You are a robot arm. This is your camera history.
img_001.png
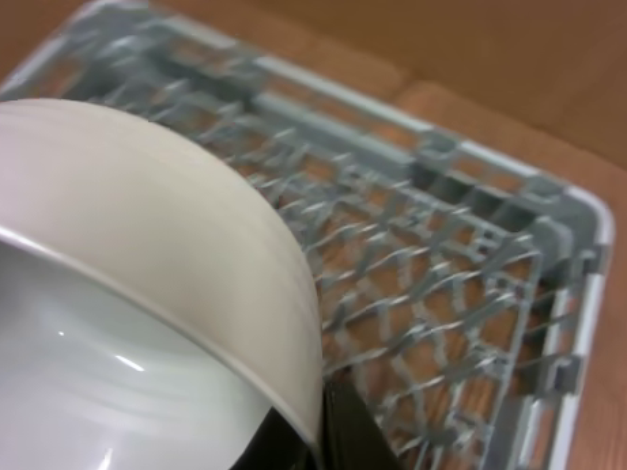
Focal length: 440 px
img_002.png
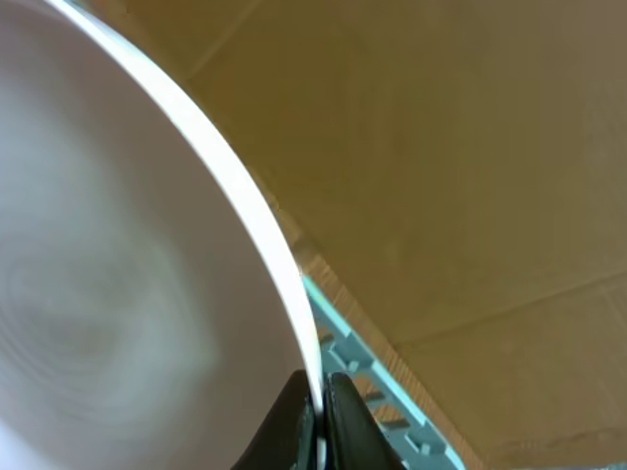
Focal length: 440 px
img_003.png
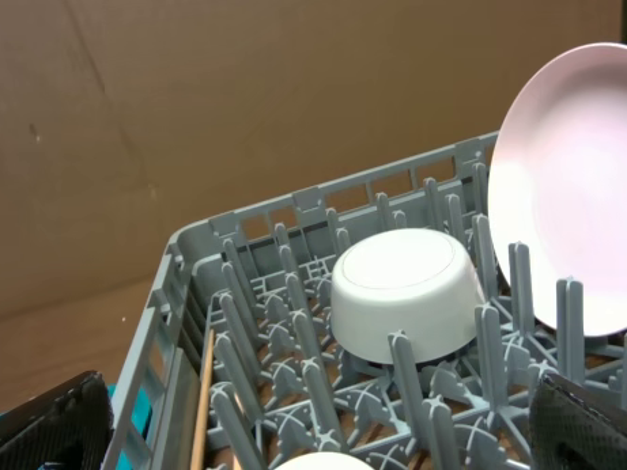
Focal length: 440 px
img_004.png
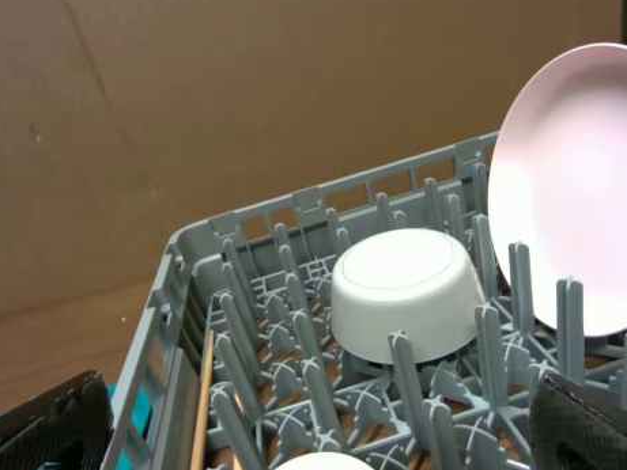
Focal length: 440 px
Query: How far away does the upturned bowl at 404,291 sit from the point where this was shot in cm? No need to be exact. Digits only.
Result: 28
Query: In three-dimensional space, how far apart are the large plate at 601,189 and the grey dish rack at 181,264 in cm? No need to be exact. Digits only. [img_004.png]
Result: 36
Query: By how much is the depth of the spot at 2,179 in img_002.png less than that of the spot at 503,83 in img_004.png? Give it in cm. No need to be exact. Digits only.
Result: 47
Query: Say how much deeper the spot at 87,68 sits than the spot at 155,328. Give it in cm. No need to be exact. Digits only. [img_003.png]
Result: 19
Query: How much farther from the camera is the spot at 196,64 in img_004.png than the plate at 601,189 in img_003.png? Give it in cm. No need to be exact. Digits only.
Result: 24
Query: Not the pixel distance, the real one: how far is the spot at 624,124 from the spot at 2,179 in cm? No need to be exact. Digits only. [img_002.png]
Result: 38
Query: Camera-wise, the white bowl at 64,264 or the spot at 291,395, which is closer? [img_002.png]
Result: spot at 291,395
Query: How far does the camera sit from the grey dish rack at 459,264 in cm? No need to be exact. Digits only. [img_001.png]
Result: 42
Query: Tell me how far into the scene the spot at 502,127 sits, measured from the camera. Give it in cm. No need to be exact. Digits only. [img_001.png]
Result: 50
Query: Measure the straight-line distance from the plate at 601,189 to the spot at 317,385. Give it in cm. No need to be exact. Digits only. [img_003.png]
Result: 23
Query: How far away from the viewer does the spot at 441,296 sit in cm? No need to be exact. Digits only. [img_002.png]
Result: 45
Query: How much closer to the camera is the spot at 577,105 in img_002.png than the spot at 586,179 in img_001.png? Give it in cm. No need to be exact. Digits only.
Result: 15
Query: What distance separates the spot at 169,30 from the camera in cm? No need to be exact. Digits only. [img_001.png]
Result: 41
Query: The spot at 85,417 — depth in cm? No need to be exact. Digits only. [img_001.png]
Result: 14
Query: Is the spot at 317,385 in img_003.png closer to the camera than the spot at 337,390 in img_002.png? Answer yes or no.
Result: no
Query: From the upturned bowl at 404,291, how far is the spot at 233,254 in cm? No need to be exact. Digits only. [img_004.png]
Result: 23
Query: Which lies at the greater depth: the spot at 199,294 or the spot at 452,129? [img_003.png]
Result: spot at 452,129
